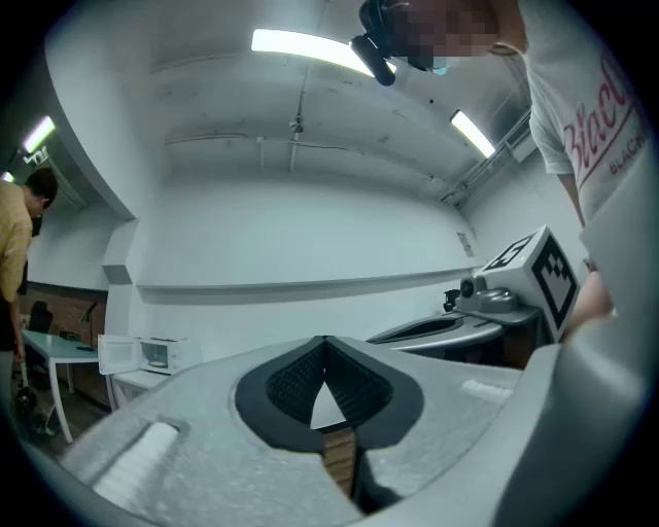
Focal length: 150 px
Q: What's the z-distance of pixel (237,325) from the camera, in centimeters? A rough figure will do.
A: 123 centimeters
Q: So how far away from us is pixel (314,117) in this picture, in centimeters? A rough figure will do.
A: 152 centimeters
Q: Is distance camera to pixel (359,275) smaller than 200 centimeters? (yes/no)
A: yes
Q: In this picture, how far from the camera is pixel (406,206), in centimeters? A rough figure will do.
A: 241 centimeters
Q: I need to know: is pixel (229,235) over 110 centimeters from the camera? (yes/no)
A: yes
